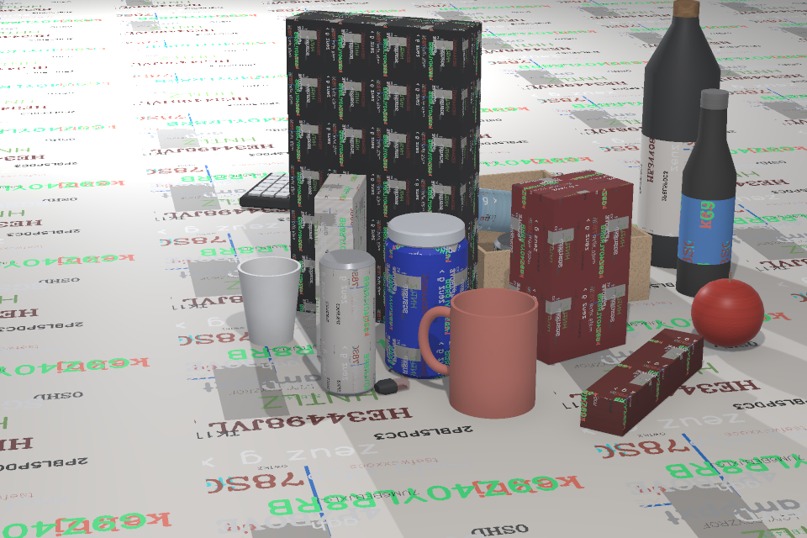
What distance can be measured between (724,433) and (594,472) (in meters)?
0.152

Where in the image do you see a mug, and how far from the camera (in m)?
(487,351), 1.450 m

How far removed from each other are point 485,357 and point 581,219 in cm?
20.1

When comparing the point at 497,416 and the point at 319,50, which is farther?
the point at 319,50

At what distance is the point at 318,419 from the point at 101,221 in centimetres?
70.4

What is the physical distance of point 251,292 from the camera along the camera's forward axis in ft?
5.321

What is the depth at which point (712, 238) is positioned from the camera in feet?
5.790

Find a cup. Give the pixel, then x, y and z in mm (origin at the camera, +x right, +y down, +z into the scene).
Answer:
(270, 298), at (-136, 31, 1620)

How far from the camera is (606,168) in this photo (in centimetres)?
232.5

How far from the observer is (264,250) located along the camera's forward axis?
76.74 inches

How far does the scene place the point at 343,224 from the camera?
5.136 ft

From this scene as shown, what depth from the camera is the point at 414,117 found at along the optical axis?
1.622 metres

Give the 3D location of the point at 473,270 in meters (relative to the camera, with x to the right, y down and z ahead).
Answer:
(0.075, 0.001, 1.698)

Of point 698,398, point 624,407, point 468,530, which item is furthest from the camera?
point 698,398

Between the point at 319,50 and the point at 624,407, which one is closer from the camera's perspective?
the point at 624,407

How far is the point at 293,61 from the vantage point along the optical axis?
1.656m

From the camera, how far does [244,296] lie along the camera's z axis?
163.5 centimetres

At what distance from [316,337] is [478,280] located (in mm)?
214

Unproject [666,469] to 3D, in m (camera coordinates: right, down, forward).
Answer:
(0.227, 0.174, 1.370)
